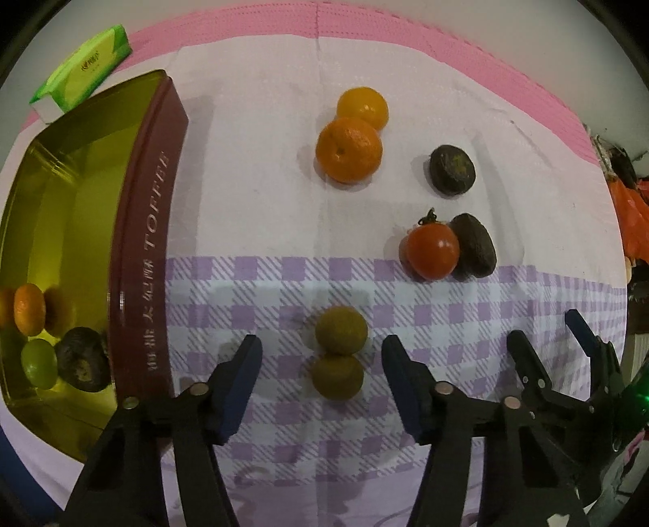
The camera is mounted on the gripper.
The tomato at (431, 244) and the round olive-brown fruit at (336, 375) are 8 centimeters apart.
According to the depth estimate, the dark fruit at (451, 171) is 14 centimeters from the camera.
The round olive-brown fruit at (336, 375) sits 11 centimeters from the camera.
